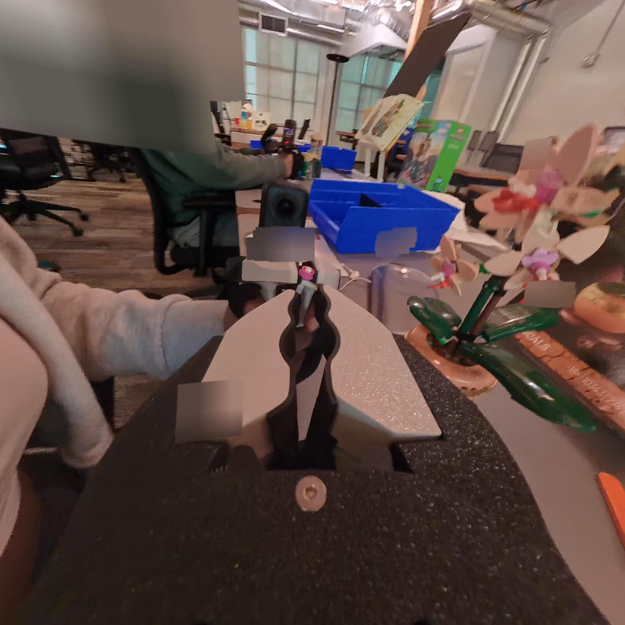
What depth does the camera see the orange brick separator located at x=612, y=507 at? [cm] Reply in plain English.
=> Close to 20.7 cm.
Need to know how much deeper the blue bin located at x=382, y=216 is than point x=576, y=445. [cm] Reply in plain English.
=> The blue bin located at x=382, y=216 is 26.5 cm farther back.
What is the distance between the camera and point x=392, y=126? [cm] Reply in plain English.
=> Roughly 100.8 cm.
